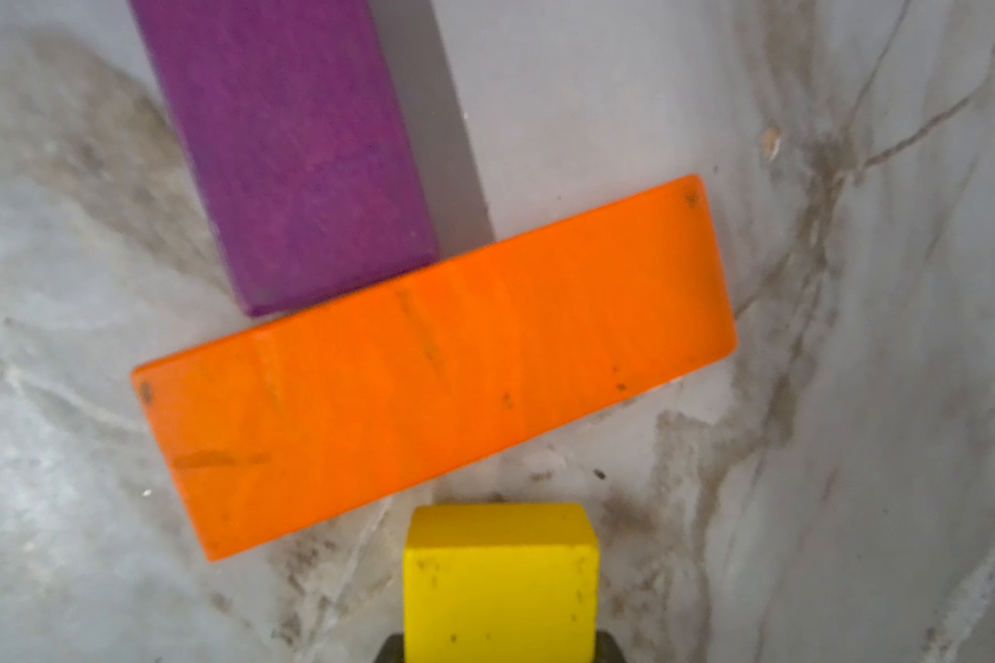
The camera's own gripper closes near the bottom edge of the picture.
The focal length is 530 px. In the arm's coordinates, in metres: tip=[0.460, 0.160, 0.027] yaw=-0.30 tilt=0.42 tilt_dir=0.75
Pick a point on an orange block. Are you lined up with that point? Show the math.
Orange block: pixel (434, 366)
Going straight down, the gripper lands at: (503, 661)
Gap right in the picture ≈ -0.013 m
Gap up in the picture ≈ 0.052 m
Picture right, in the arm's axes = (cos(yaw), sin(yaw)) = (cos(-0.30), sin(-0.30)) = (0.955, -0.296)
Picture up, in the arm's axes = (-sin(yaw), cos(yaw)) = (0.296, 0.955)
Move = gap right × picture right + gap up × picture up = -0.013 × (0.955, -0.296) + 0.052 × (0.296, 0.955) = (0.003, 0.054) m
Goal = tip + move = (0.460, 0.160) + (0.003, 0.054) = (0.463, 0.214) m
Distance to move = √(0.003² + 0.054²) = 0.054 m
Lined up (within 0.02 m)? 0.054 ≥ 0.02, so no
